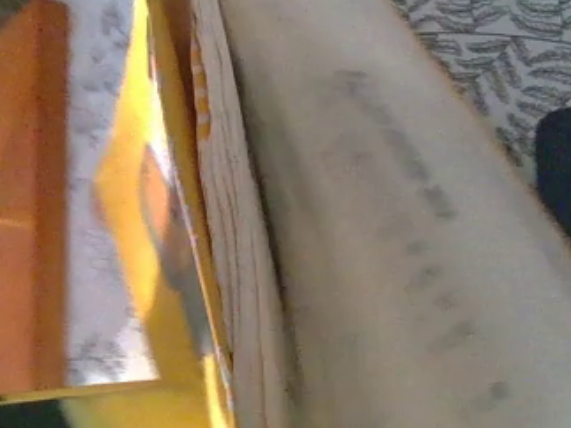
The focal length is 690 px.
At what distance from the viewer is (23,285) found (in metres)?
0.326

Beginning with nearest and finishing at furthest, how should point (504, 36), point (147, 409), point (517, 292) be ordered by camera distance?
point (517, 292) < point (147, 409) < point (504, 36)

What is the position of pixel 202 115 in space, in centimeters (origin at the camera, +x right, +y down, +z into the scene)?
(-1.5, -1.8, 12.4)

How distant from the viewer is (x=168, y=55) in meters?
0.132

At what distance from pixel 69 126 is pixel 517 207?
0.264 m

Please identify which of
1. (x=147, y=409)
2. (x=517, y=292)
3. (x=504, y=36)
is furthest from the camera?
(x=504, y=36)

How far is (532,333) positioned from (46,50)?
0.988 ft

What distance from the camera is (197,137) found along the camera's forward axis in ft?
0.405

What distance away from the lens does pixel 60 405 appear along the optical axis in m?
0.142

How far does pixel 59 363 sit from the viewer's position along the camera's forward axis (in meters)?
0.318

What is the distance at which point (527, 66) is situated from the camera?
0.595ft

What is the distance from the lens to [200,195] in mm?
117

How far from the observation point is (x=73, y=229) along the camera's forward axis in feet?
1.087

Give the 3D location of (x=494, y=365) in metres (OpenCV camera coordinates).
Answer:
(0.039, 0.028, 0.132)

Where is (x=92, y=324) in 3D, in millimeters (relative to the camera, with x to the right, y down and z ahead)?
(-88, 50, 309)

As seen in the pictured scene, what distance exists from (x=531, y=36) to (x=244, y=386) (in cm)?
12.6

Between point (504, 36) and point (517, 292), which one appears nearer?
point (517, 292)

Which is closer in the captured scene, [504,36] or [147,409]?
[147,409]

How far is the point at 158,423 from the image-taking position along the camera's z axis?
15.5 centimetres

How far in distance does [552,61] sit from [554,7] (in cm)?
1.4

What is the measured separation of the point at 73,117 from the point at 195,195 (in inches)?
9.92

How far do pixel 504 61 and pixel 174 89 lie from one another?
9.8cm
